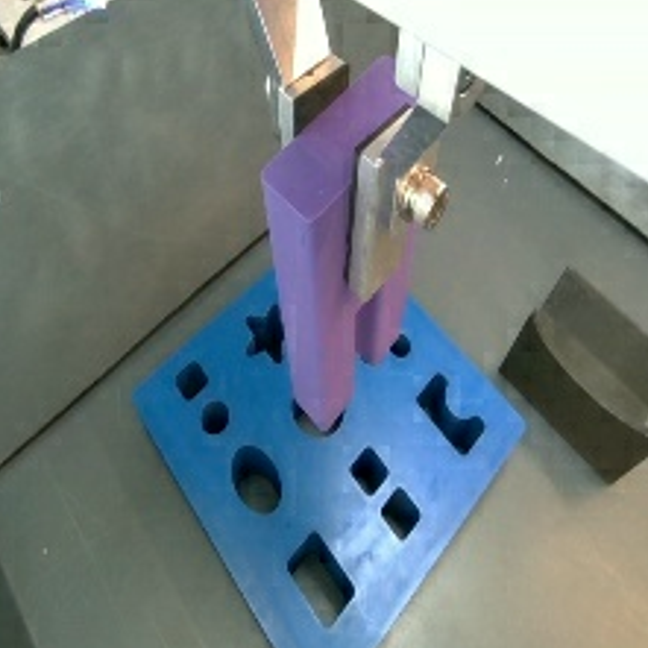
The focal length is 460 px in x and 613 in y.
Can you see whether the spot at (294,250) or the spot at (259,579) is farther from the camera? I'd go with the spot at (259,579).
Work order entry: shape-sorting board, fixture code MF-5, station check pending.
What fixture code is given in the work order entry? The fixture code given is MF-5.
For the log: distance between the flat blue board near (458,482) and the spot at (435,549)? Give it in meters. Best guess: 0.044 meters.
Where along the depth axis is the flat blue board near (458,482), counting from the camera? Give it in meters. 0.351 meters, roughly.
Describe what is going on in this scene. A metal gripper holds a purple two-legged piece upright over a blue board with holes of various shapes. The board lies on a grey surface, and a dark block with a curved face sits to its right.
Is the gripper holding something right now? Yes, the gripper is holding a purple object between its jaws.
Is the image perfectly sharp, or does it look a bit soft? The image looks a bit soft, with fine details slightly blurred.
